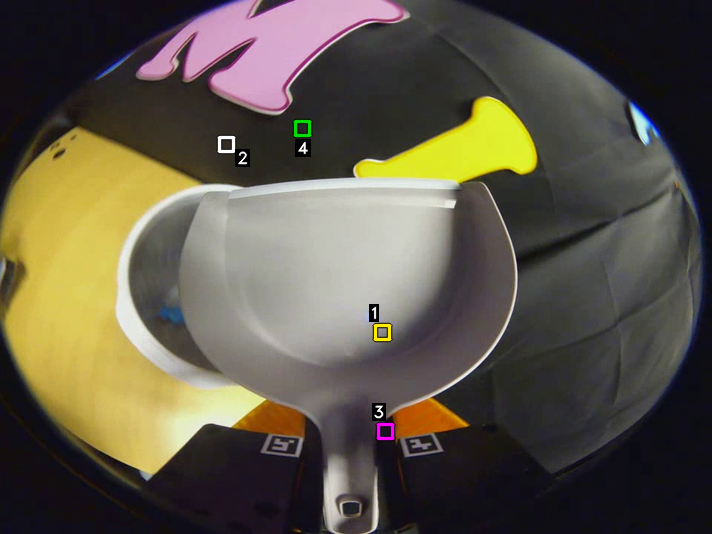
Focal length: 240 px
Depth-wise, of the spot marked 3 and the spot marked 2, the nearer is the spot marked 3.
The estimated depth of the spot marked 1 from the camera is 0.142 m.
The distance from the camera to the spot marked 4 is 0.383 m.
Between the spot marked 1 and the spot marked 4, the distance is 0.447 m.
